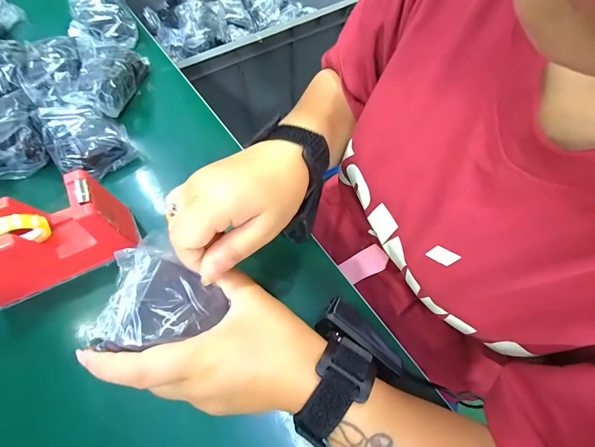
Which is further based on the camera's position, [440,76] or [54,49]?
[54,49]

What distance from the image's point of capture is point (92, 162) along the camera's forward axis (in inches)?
12.61

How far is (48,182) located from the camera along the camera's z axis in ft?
1.179

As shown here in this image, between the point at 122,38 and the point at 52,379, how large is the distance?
1.785ft

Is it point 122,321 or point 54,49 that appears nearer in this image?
point 122,321

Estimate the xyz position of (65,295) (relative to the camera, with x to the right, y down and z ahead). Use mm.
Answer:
(-219, 68, 288)

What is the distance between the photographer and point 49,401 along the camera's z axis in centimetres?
48.7

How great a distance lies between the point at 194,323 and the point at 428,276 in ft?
0.528

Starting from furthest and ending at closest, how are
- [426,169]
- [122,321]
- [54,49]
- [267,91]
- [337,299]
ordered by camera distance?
[267,91], [54,49], [337,299], [426,169], [122,321]

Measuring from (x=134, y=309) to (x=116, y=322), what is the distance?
11mm

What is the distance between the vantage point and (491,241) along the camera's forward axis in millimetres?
173

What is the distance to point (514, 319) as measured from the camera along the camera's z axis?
0.583 ft

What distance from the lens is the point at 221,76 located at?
627mm

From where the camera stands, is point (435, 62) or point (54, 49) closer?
point (435, 62)

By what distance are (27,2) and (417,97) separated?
1.123m

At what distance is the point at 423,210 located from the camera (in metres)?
0.215

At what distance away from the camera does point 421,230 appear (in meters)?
0.218

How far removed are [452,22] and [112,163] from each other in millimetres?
334

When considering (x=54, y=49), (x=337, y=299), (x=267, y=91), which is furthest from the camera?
(x=267, y=91)

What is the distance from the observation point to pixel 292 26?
1.954 feet

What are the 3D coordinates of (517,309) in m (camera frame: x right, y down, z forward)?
(0.126, 0.049, 0.174)

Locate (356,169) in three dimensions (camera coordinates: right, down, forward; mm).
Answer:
(51, -47, 265)

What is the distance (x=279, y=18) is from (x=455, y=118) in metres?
0.769
